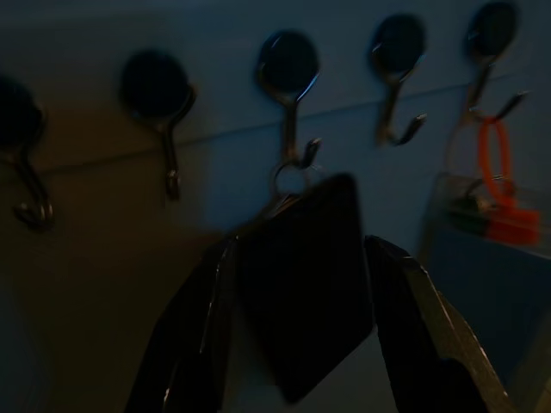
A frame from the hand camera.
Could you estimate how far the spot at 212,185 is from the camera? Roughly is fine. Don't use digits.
eleven centimetres
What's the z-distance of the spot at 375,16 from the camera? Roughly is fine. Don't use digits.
eleven centimetres
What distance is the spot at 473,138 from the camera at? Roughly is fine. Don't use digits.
sixteen centimetres
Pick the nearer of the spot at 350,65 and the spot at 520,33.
the spot at 350,65
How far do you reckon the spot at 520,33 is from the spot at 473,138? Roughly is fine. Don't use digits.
four centimetres
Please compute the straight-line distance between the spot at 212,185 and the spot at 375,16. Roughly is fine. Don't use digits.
eight centimetres
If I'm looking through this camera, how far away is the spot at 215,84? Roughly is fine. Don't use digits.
ten centimetres
